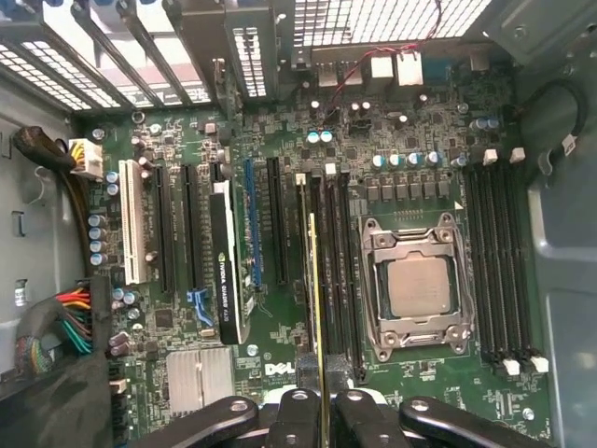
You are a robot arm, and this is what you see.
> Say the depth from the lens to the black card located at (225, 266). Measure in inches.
7.8 in
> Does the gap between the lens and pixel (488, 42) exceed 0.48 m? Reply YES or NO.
NO
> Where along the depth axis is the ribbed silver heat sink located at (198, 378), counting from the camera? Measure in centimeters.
25.2 cm
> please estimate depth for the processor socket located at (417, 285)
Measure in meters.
0.261 m
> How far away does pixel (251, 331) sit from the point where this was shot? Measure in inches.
10.4 in
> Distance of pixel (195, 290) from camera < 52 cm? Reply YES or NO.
YES
